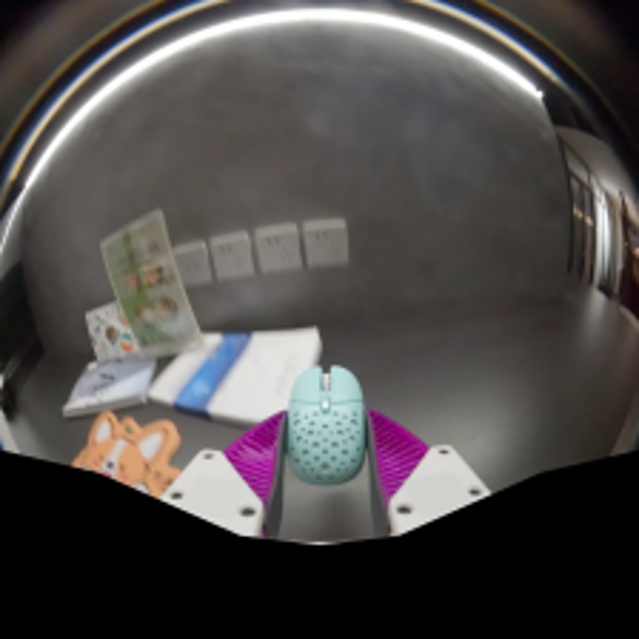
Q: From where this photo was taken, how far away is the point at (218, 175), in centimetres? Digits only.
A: 42.6
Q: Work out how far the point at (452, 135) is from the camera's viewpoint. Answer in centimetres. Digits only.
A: 40.0
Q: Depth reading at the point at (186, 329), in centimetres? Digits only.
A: 49.4
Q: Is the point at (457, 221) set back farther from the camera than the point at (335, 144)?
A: Yep.
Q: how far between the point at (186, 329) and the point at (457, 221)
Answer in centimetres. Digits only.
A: 67.5
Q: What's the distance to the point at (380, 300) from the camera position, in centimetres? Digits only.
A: 57.9
